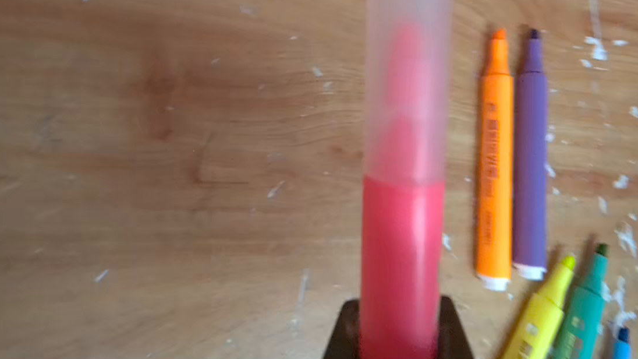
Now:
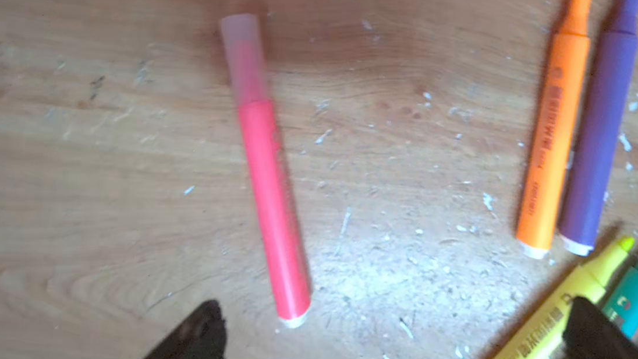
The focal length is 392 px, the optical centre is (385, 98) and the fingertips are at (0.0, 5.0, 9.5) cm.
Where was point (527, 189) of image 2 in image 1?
[480, 221]
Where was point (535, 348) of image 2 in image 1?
out of view
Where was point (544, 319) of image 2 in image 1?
[516, 356]
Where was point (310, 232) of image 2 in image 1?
[262, 307]
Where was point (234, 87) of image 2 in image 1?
[171, 142]
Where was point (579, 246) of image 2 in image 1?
[534, 270]
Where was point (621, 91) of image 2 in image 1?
[542, 123]
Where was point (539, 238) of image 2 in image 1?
[500, 267]
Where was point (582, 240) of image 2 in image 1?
[536, 263]
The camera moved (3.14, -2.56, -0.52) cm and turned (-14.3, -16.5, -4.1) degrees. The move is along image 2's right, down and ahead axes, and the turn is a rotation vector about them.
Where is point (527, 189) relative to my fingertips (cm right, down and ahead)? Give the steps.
Same point in image 1: (480, 221)
Lens distortion: small
With the camera's turn undone = (480, 221) rotated by (14.3, 16.5, 4.1) degrees = (598, 138)
Parallax in x = 598 - 527 = 71 px
Pixels from centre = 598 - 385 = 213 px
Depth = (focal length × move right - pixels from centre × move ahead) / parallax = (392 × 3.14 - 213 × (-0.52)) / 71 = (1230.88 - (-110.76)) / 71 = 1341.64 / 71 = 18.9 cm
Right of the camera ≈ 6.8 cm
Down from the camera ≈ 4.1 cm
Offset = (right, down, depth) - fingertips = (6.8, 4.1, 18.9) - (0.0, 5.0, 9.5) = (6.8, -0.9, 9.4) cm
Between the fingers? no
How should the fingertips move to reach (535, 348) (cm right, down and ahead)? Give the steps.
Same point in image 1: out of view, so can't triangulate
Depth by eye ≈ 18.7 cm
Right of the camera ≈ 7.1 cm
Down from the camera ≈ 11.2 cm
Offset = (right, down, depth) - fingertips = (7.1, 11.2, 18.7) - (0.0, 5.0, 9.5) = (7.1, 6.2, 9.2) cm
Between the fingers? no
